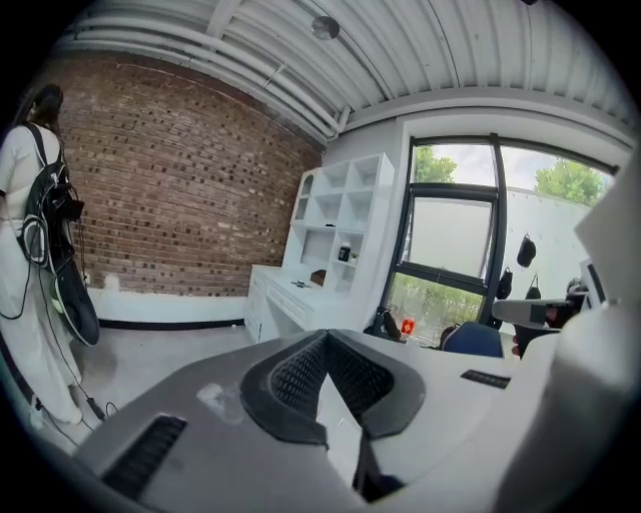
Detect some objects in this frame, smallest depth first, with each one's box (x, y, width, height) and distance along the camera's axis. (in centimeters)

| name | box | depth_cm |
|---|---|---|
| white desk with shelves | [245, 154, 150, 189] | 121.7 |
| brown box | [309, 270, 18, 17] | 129.5 |

